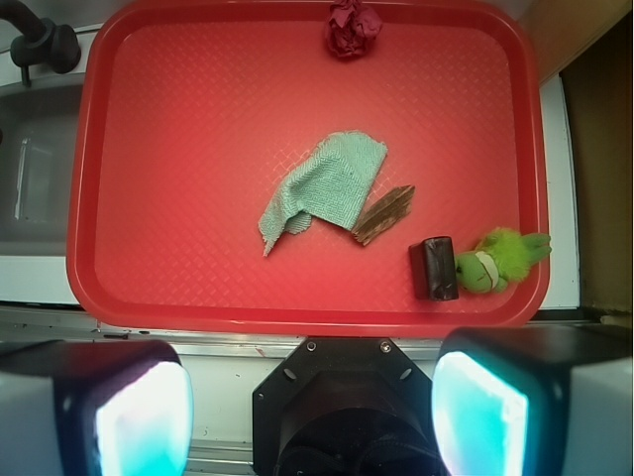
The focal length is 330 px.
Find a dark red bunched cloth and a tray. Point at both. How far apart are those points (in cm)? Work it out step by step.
Dark red bunched cloth: pixel (351, 27), depth: about 29.2 cm
Tray: pixel (177, 120), depth: about 30.4 cm
Gap across the image: about 18.3 cm
Depth gap = 30.4 - 29.2 = 1.2 cm
Straight-line distance = sqrt(gap across the image^2 + depth gap^2) = sqrt(18.3^2 + 1.2^2) = 18.3 cm
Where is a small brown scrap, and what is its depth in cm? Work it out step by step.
Pixel: (385, 212)
Edge pixels: (354, 237), (415, 189)
Size in the image = sqrt((415 - 354)^2 + (237 - 189)^2) = 78 px
True size: about 6.9 cm
Depth = focal length * true size / size in the image = 330 * 6.9 / 78 = 29.2 cm
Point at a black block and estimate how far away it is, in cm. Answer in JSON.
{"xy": [435, 267], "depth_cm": 25.4}
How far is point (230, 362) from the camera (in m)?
0.30
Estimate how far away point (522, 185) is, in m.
0.29
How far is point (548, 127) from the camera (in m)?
0.30
